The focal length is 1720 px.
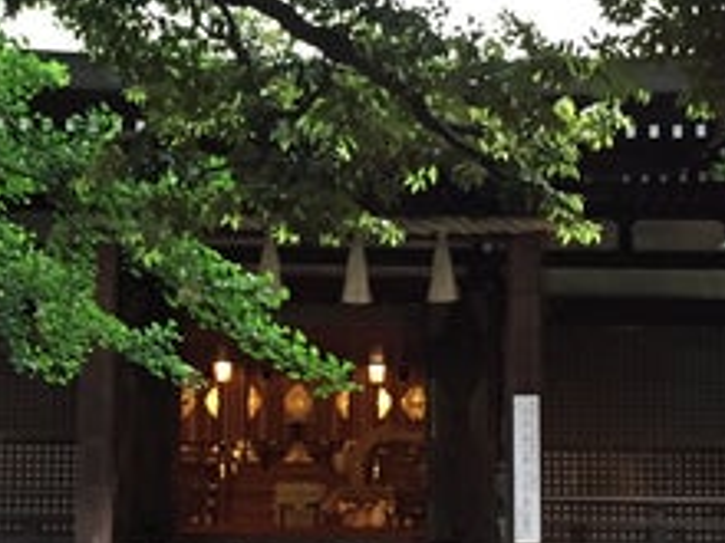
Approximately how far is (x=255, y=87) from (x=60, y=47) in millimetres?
6342

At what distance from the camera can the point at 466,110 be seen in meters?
6.17

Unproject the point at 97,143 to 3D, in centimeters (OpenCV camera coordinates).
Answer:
(-125, -61, 811)

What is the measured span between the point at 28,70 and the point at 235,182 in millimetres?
3023

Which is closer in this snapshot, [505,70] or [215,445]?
[505,70]

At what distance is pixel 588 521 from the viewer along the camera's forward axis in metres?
14.3

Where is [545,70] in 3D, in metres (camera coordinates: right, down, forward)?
(0.63, -0.69, 6.01)

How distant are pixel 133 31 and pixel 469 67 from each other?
3.85 ft

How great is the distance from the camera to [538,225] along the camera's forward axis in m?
13.1

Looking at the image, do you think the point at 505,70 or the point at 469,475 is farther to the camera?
the point at 469,475

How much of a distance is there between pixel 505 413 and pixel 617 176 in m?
2.04

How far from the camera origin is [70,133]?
8768mm

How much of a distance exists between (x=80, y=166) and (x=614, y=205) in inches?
279

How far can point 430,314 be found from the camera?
16.0m

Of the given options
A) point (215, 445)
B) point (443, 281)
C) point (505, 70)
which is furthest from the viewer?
point (215, 445)

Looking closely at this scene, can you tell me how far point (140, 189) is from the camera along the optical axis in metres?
7.15

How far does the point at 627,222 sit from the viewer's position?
15.0 m

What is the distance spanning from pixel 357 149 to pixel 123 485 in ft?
29.7

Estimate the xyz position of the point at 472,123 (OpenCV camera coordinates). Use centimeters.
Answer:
(41, -55, 643)

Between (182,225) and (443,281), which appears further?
(443,281)

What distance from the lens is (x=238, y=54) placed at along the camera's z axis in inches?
239

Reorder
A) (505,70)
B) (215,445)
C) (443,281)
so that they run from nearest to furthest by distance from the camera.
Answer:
(505,70)
(443,281)
(215,445)

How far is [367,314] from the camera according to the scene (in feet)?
53.4
